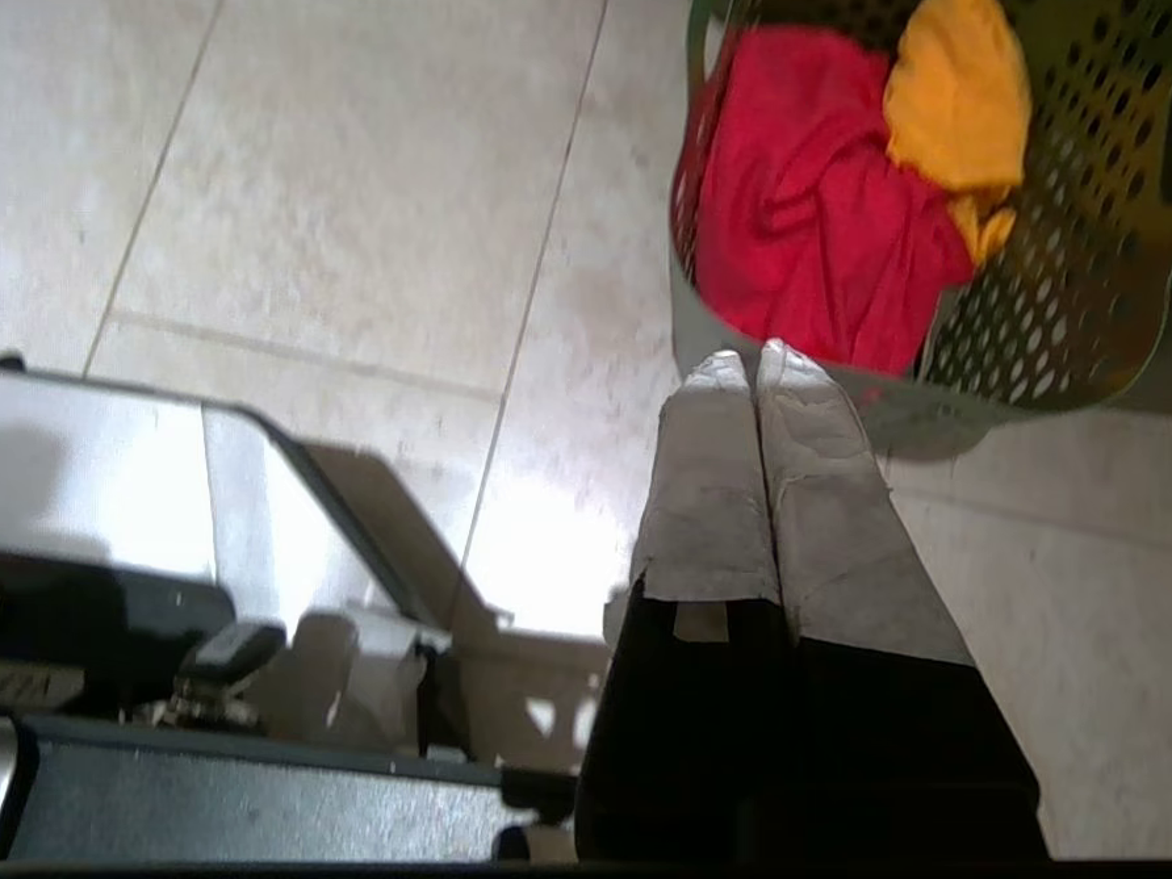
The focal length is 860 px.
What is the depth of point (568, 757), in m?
0.706
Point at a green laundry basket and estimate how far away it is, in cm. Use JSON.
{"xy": [1149, 49], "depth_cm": 53.2}
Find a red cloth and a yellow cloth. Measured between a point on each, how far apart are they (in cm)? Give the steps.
Red cloth: pixel (833, 252), depth ~ 60.9 cm
Yellow cloth: pixel (957, 95), depth ~ 62.9 cm
Difference across the image ~ 15.4 cm
Depth difference = 62.9 - 60.9 = 2.0 cm
Distance = sqrt(difference across the image**2 + depth difference**2) = sqrt(15.4**2 + 2.0**2) = 15.5 cm
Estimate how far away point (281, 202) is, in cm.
73.5
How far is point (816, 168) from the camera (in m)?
0.596
